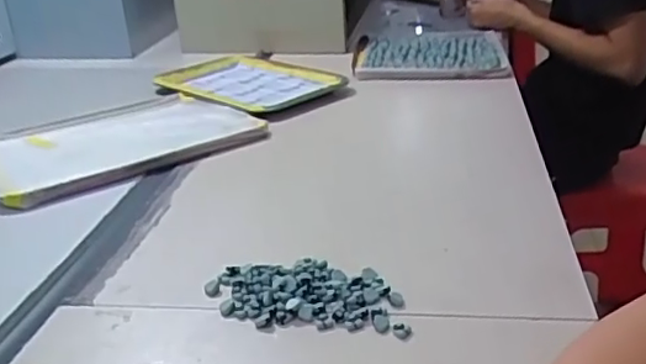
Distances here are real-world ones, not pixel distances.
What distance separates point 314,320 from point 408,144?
62.5cm

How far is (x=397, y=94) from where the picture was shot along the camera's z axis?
1.068m

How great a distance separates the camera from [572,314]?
19.15 inches

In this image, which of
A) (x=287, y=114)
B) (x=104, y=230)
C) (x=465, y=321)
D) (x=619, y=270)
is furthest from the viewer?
(x=619, y=270)

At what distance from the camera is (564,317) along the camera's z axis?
0.483m

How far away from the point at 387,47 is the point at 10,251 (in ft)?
2.369

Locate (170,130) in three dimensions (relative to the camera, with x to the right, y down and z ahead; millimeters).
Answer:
(-193, -65, 905)

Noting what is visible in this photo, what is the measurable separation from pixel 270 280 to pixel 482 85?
0.645 m

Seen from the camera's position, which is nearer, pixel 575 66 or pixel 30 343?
pixel 30 343

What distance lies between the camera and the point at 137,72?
3.943 feet

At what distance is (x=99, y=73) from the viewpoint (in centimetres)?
120.6

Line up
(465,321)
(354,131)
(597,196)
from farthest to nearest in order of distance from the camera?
(597,196) → (354,131) → (465,321)

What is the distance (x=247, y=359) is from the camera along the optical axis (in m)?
0.461

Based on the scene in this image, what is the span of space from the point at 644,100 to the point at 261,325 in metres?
1.180

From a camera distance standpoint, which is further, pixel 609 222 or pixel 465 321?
pixel 609 222

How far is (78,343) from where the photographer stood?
490mm

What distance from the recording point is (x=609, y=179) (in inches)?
56.04

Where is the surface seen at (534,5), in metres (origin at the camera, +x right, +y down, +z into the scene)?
(0.433, -0.360, 1.410)

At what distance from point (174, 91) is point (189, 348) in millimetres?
606

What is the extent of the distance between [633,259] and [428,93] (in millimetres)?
902

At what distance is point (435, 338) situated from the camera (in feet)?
1.539

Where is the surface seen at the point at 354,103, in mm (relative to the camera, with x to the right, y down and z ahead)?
(47, -115, 1019)
